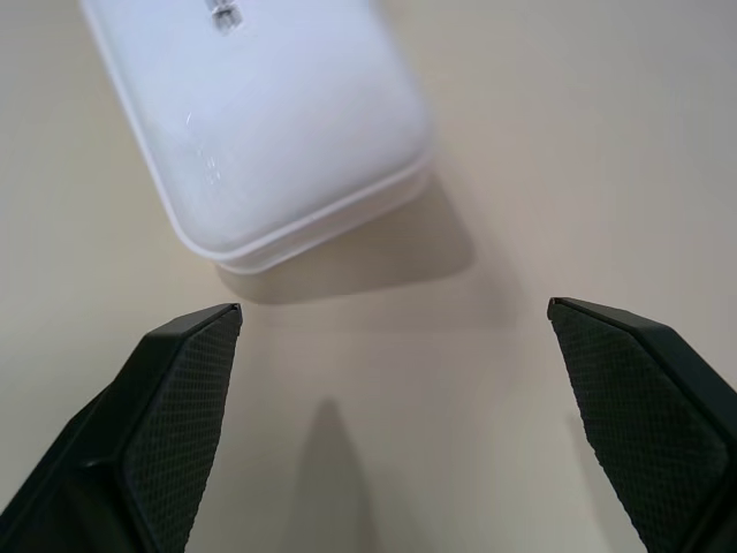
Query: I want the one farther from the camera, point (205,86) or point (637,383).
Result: Point (205,86).
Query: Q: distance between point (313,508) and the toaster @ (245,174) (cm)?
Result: Not in view.
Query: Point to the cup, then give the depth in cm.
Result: Can't see any cup.
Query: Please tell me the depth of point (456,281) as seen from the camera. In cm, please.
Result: Around 15.5 cm.
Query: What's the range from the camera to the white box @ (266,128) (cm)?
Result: Around 11.5 cm.
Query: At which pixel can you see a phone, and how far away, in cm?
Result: Not in the image.
